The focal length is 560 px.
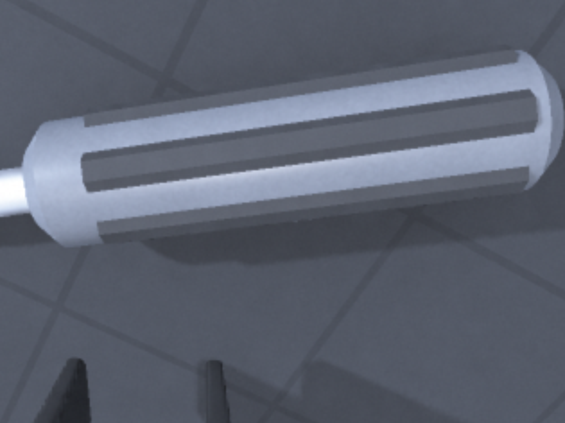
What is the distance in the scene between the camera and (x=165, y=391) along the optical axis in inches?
4.31

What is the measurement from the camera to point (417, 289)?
0.105m

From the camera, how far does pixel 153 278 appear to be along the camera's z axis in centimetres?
10.0

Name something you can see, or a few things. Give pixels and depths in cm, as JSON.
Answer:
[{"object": "screwdriver", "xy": [257, 155], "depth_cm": 7.3}]

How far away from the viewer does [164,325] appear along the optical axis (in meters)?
0.104
